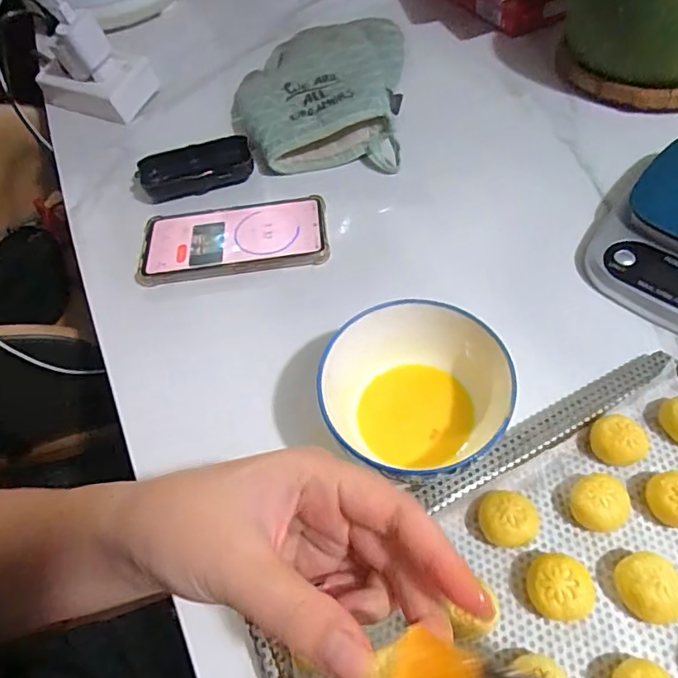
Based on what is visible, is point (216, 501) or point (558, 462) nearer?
point (216, 501)

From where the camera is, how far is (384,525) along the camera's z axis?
194mm

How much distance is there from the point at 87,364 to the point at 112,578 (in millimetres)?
395

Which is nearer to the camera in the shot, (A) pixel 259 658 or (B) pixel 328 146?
(A) pixel 259 658

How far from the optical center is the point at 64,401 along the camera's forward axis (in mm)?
583

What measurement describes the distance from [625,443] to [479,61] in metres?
0.499

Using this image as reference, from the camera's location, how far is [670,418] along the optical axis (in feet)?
1.030

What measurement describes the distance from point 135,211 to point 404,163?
0.874 ft

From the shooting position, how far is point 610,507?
0.921 feet

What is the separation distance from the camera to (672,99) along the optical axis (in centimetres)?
50.6

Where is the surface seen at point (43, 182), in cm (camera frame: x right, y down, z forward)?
(-48.8, -26.0, 87.7)

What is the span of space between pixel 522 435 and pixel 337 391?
0.384 ft

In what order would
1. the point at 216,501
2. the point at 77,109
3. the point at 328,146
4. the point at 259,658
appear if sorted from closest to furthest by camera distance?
the point at 216,501 < the point at 259,658 < the point at 328,146 < the point at 77,109

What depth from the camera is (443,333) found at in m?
0.333

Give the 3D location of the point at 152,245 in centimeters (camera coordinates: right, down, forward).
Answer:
(-16.0, -8.0, 45.3)

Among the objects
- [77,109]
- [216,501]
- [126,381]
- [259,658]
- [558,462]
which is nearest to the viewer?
[216,501]

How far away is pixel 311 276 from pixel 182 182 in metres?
0.160

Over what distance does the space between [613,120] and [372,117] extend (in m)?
0.242

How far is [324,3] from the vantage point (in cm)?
76.9

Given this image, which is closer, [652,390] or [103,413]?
[652,390]

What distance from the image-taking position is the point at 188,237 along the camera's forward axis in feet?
1.534

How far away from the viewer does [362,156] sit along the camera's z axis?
0.514 meters

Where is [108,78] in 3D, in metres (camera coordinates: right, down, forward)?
(-0.258, -0.292, 0.591)
